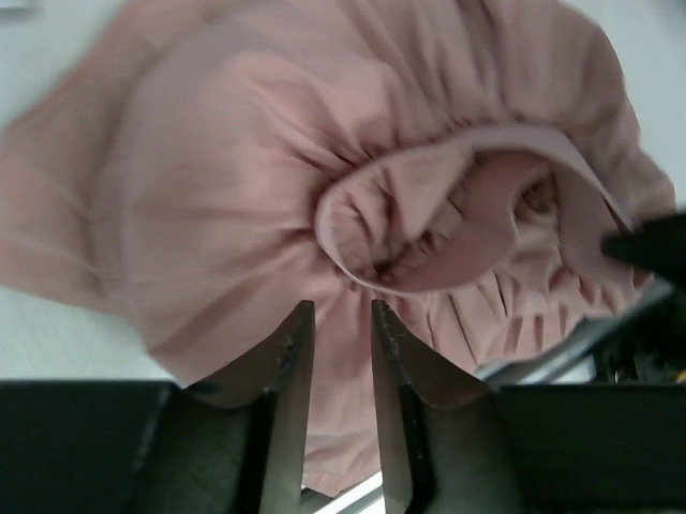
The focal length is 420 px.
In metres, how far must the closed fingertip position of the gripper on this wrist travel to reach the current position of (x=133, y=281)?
0.10

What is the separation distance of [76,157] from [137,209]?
55mm

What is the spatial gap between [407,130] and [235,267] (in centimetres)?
12.8

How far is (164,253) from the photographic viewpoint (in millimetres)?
190

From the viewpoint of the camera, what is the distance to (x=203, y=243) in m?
0.19

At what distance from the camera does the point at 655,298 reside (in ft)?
1.34

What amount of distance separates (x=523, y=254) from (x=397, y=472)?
9.01 inches

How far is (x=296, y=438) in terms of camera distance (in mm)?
95

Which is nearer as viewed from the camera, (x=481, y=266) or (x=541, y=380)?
(x=481, y=266)

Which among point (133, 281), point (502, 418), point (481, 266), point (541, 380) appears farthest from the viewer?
point (541, 380)

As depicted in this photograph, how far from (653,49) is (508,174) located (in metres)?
0.30

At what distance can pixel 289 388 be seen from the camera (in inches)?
3.31

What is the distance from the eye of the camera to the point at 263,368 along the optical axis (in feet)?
0.28

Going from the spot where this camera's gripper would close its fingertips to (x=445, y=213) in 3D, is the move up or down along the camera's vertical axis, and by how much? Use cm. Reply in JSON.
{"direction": "up", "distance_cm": 4.3}

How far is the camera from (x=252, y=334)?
214 millimetres

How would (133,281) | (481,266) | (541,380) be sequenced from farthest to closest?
(541,380) > (481,266) > (133,281)

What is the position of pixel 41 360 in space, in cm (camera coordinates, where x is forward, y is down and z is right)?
(20.7, 5.3, -14.8)

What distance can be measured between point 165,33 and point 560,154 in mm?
221

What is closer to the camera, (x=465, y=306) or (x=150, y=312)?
(x=150, y=312)

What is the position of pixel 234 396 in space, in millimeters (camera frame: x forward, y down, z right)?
(68, 23, -17)

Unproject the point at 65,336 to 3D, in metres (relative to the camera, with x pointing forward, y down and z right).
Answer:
(0.212, 0.042, -0.139)

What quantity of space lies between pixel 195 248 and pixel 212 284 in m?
0.02

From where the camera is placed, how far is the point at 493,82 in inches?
9.57

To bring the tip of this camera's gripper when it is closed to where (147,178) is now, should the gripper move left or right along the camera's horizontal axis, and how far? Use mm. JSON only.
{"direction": "left", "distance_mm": 84}

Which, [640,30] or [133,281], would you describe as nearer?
[133,281]

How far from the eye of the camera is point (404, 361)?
0.09 metres

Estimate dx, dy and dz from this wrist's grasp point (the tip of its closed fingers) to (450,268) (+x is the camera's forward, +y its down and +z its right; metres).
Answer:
(0.097, -0.010, 0.064)
